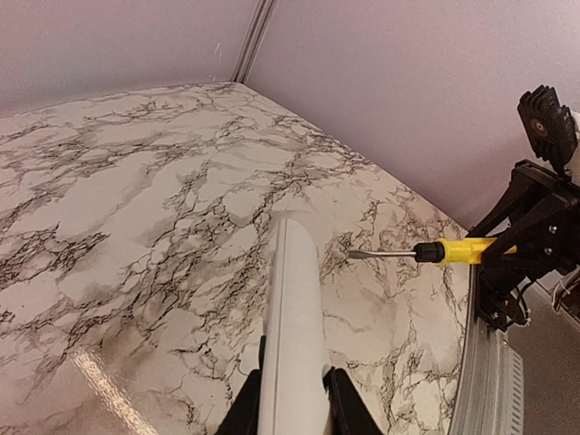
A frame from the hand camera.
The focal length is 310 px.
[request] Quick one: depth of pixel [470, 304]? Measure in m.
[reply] 0.41
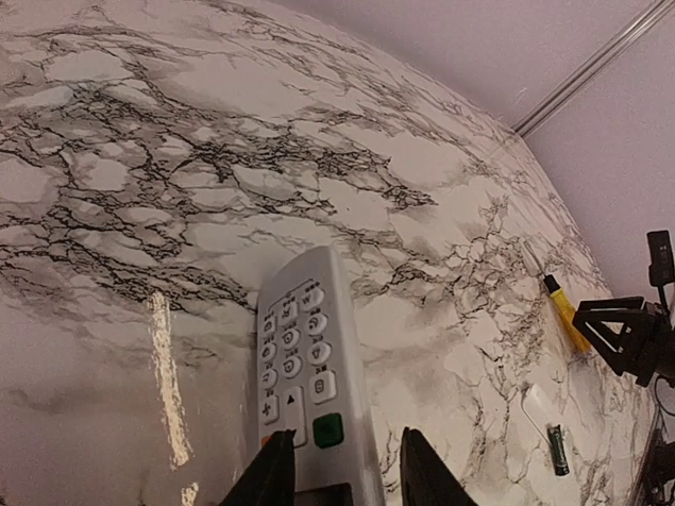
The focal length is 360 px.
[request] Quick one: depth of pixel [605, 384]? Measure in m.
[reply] 0.35
